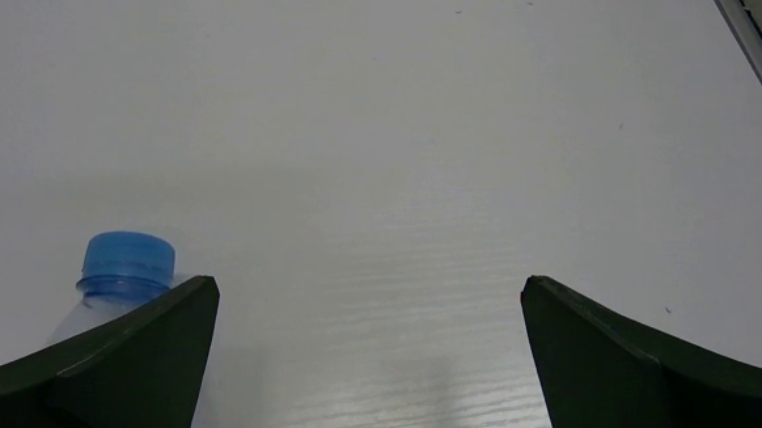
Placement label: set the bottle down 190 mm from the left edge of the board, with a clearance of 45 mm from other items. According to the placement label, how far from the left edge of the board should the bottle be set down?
The bottle should be set down 190 mm from the left edge of the board.
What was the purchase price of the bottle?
The photo cannot tell.
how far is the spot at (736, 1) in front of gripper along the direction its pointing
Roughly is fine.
around 0.24 meters
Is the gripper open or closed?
It is open.
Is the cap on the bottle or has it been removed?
The cap is on the bottle.
